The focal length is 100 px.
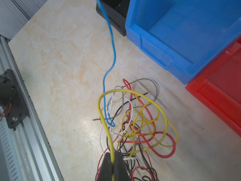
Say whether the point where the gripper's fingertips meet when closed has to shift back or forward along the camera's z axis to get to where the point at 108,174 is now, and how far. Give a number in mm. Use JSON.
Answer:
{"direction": "back", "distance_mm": 29}

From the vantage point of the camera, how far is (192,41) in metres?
0.23

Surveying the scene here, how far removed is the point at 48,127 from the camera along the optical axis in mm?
252

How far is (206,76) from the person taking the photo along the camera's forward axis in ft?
0.52

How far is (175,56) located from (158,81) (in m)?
0.06

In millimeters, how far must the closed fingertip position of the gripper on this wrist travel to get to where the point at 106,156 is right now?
12

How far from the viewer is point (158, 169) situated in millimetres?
179

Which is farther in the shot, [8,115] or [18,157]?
[8,115]

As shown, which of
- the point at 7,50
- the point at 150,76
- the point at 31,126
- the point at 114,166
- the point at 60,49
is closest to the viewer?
the point at 114,166

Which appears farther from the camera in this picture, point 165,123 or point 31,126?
point 31,126

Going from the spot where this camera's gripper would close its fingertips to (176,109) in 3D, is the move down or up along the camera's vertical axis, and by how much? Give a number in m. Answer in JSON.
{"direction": "up", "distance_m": 0.021}

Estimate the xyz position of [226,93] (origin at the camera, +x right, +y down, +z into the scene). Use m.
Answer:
(0.180, 0.006, 0.188)

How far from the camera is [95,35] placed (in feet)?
0.97

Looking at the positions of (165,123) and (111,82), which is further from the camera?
(111,82)

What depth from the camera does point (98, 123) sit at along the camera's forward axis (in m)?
0.23

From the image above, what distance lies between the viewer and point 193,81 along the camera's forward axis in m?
0.17

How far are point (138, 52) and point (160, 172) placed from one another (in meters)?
0.23

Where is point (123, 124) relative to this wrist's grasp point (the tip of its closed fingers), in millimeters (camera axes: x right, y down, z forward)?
(13, 12, 121)

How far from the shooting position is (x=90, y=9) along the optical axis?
32.9 cm

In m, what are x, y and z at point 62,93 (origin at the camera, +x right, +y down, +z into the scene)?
(-0.162, 0.008, 0.270)

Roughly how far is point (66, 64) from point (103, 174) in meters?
0.30

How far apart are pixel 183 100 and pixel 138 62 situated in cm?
11.8

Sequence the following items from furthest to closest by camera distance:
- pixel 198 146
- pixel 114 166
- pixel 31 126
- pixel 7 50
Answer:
pixel 7 50 > pixel 31 126 > pixel 198 146 > pixel 114 166

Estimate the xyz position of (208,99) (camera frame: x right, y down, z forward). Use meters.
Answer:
(0.131, 0.013, 0.161)

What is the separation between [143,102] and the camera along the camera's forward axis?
216mm

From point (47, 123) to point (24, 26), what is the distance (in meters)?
0.40

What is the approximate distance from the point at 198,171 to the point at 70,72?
0.34 meters
